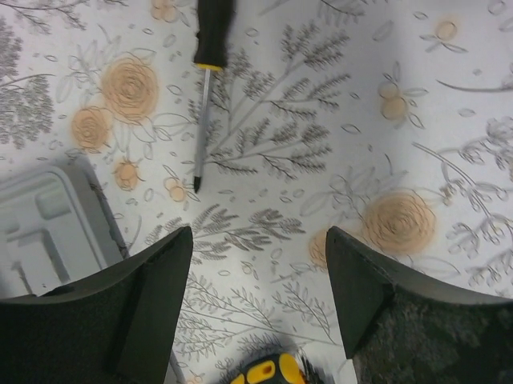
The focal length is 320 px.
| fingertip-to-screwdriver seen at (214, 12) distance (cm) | 11.6 |
